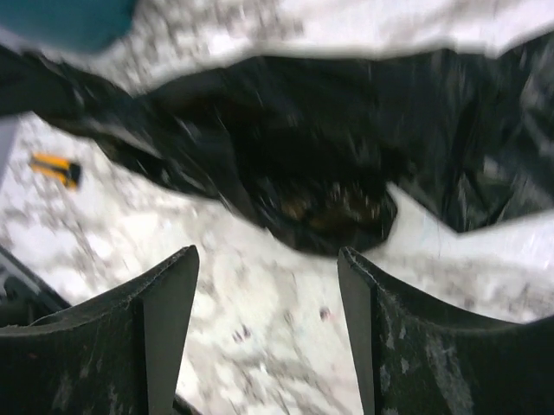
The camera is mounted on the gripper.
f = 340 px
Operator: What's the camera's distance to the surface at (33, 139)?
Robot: 57.0 cm
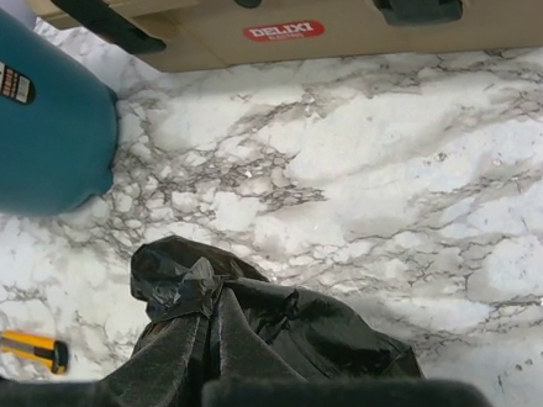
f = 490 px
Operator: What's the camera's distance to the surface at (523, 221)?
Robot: 36.9 cm
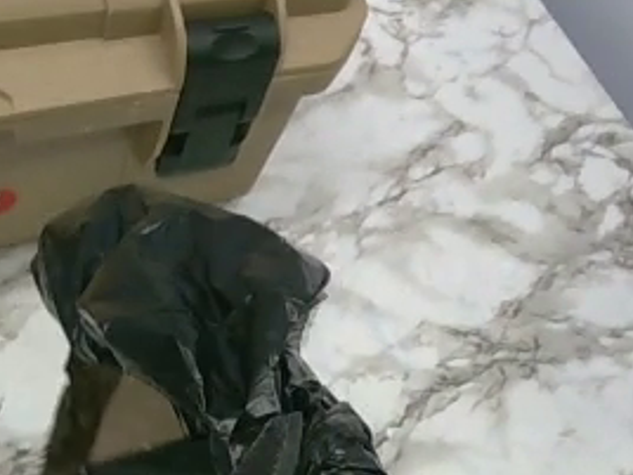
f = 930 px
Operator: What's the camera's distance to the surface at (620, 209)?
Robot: 77.9 cm
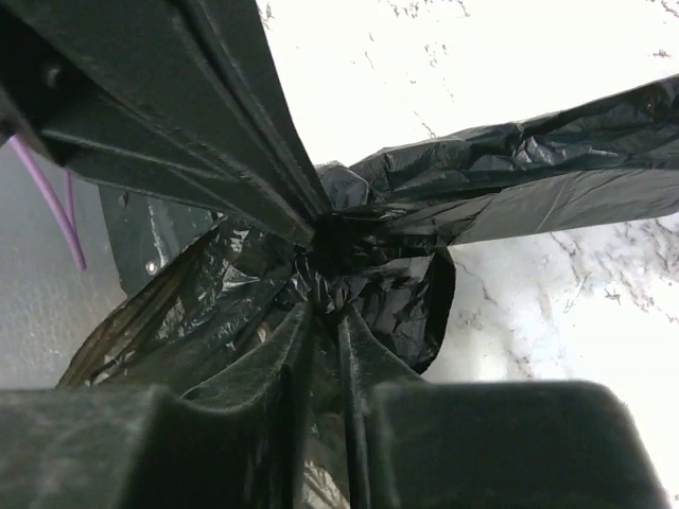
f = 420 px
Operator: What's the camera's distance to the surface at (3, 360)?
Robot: 47.7 cm
